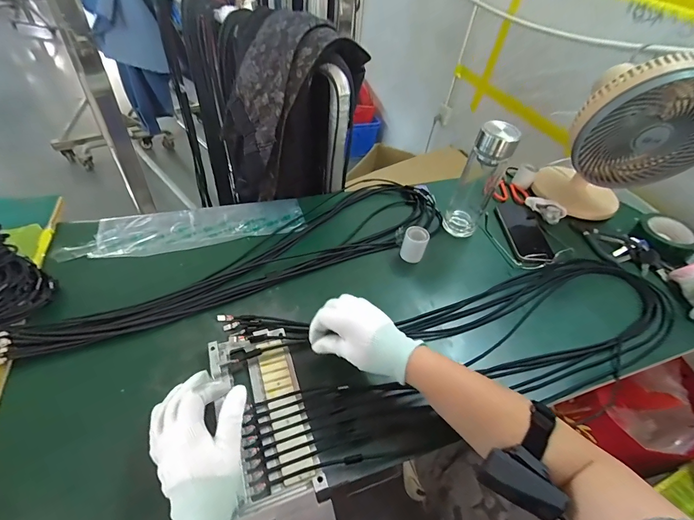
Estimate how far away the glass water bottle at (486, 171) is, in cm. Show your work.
Edge pixels: (507, 122), (453, 236)
Real span ≈ 22.9 cm
Span in the image = √((507 − 453)² + (236 − 122)²) = 126 px
Focal length ≈ 340 px
Depth = focal length × real span / span in the image = 340 × 22.9 / 126 = 61.8 cm
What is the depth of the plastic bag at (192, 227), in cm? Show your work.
Edge pixels: (52, 251), (304, 222)
Real span ≈ 45.3 cm
Span in the image = √((304 − 52)² + (251 − 222)²) = 254 px
Depth = focal length × real span / span in the image = 340 × 45.3 / 254 = 60.6 cm
